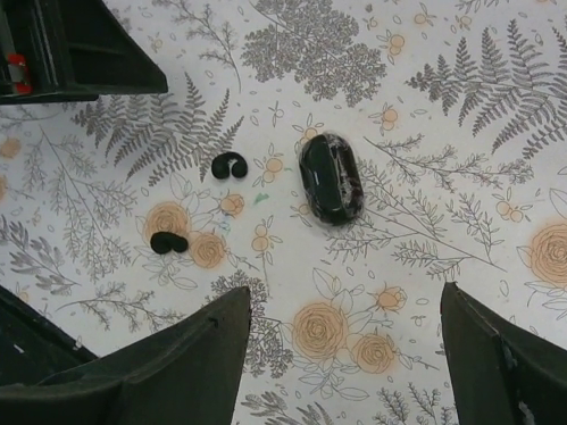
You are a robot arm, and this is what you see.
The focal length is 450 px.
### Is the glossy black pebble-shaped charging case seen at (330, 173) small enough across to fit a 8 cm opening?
yep

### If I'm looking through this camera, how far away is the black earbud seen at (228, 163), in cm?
Approximately 34.3 cm.

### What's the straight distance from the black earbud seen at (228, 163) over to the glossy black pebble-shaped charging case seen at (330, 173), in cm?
9.0 cm or so.

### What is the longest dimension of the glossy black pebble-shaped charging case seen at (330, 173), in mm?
Somewhere around 65 mm.

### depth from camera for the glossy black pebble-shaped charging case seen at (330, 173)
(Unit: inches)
It's 12.0 in away.

